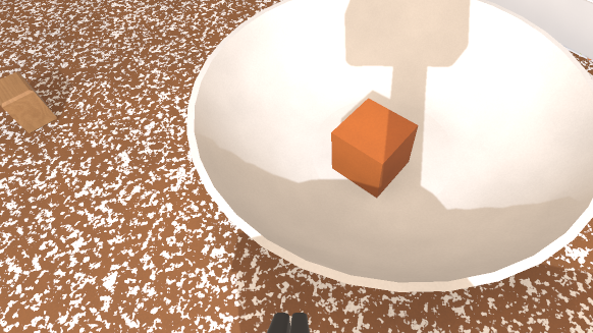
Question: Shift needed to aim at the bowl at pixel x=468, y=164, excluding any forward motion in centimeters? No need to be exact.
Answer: right by 8, then up by 1

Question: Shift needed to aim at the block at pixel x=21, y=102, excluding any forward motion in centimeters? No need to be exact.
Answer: left by 16, then up by 3

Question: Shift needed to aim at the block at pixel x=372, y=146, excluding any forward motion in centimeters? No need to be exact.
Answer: right by 3, then up by 2

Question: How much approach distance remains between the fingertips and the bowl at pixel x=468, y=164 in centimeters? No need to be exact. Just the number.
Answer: 10

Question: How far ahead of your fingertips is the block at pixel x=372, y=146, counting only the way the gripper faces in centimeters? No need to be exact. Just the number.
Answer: 8

